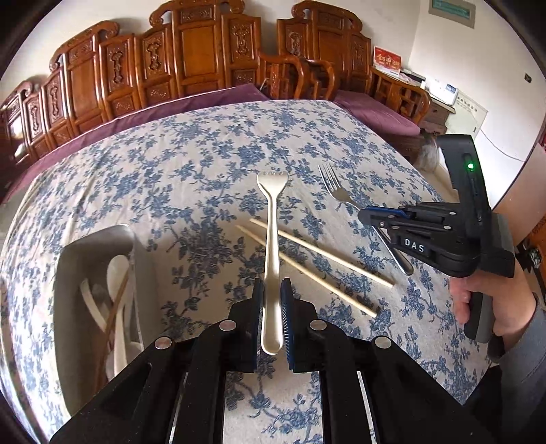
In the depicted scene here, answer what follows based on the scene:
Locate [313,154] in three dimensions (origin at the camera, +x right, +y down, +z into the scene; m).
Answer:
(0.076, -0.146, 0.369)

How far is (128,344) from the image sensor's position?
146mm

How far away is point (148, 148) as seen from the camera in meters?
0.368

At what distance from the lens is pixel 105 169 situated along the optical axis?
12.91 inches

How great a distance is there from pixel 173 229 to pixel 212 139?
226 mm

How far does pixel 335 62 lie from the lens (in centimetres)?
98.3

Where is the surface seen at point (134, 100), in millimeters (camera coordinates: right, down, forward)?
(-757, -721, 795)

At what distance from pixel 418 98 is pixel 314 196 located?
1215 millimetres

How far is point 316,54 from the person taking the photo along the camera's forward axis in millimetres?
929

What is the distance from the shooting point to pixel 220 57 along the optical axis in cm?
81.3

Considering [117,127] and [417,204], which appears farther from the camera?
[117,127]

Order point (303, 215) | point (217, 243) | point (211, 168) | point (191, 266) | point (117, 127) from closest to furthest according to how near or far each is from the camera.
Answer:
1. point (191, 266)
2. point (217, 243)
3. point (303, 215)
4. point (211, 168)
5. point (117, 127)

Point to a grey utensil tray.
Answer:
[68, 266]

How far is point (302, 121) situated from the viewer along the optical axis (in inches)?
18.08

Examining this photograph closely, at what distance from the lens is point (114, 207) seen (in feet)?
0.875

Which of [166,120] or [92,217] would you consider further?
[166,120]

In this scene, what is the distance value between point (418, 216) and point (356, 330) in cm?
14.0

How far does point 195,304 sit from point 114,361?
0.353 ft
